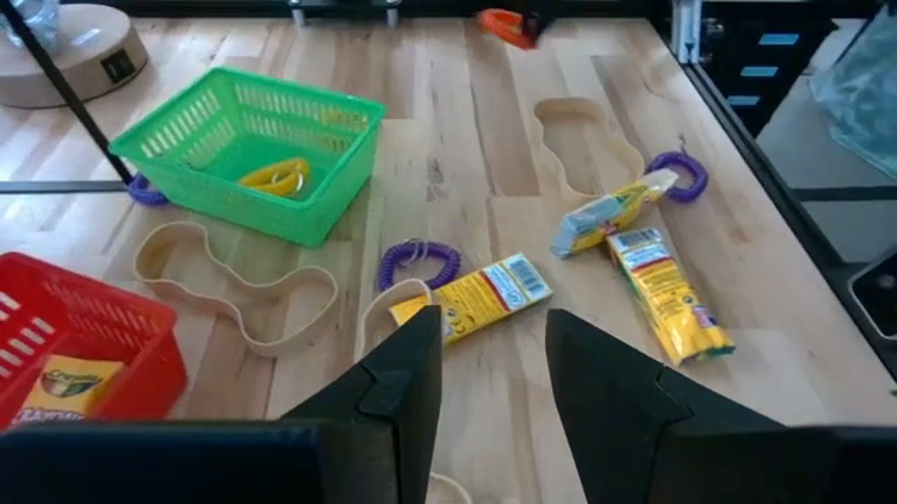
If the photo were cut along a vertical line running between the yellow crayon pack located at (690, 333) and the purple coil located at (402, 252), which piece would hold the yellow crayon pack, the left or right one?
right
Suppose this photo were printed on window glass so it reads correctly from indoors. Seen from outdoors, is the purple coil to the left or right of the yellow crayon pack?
right
